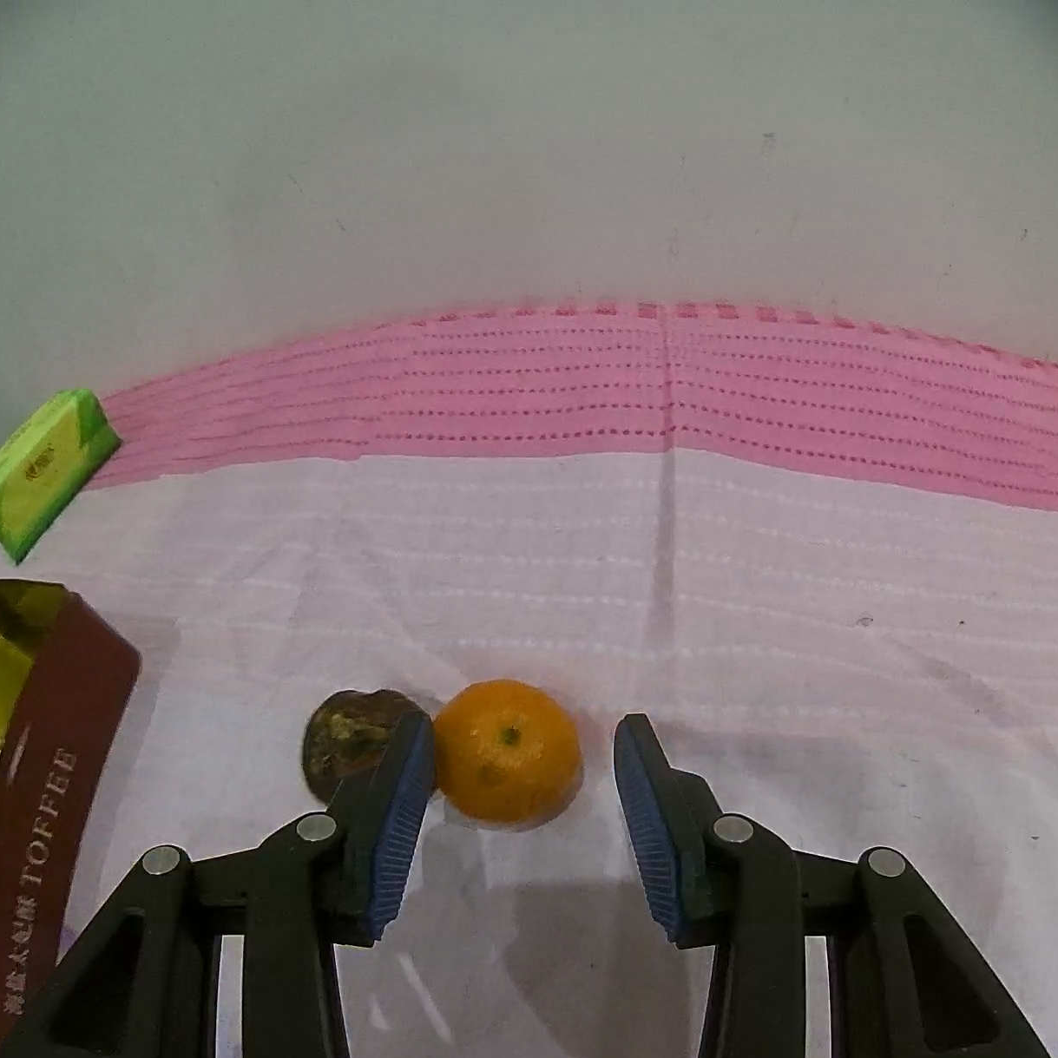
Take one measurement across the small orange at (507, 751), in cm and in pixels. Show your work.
Physical size ≈ 3.8 cm
Opposite edges: (504, 679), (510, 822)
Size in pixels = √((510 − 504)² + (822 − 679)²) = 143 px
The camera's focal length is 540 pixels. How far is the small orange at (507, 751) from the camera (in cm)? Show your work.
Distance from the camera = focal length × physical size / size in pixels = 540 × 3.8 / 143 = 14.3 cm
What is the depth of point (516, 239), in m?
0.279
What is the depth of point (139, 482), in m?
0.289
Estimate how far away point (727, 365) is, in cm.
26.5
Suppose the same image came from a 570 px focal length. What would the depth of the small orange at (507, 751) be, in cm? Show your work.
Distance from the camera = focal length × physical size / size in pixels = 570 × 3.8 / 143 = 15.1 cm
